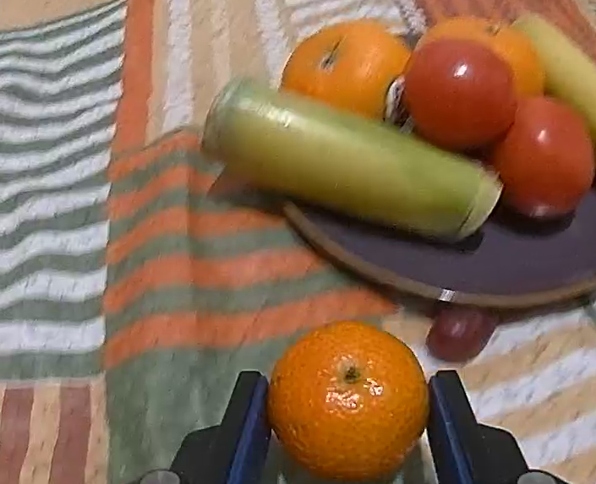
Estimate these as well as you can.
What is the distance between the camera and the spot at pixel (403, 397)?
A) 6.9 inches B) 4.2 inches
Answer: B)
Where along the depth axis is the spot at pixel (95, 339), counting from the camera?
A) 15.4 inches B) 7.5 inches C) 10.7 inches
Answer: B)
The spot at pixel (96, 328) or the spot at pixel (464, 448): which one is farther away from the camera?
A) the spot at pixel (96, 328) B) the spot at pixel (464, 448)
Answer: A)
From where this photo was taken, how far away is the spot at pixel (76, 89)?
A) 2.9 inches B) 11.8 inches C) 5.9 inches
Answer: B)
How far away from the viewer does the spot at pixel (350, 117) sit?
A) 7.6 inches B) 14.6 inches
Answer: A)
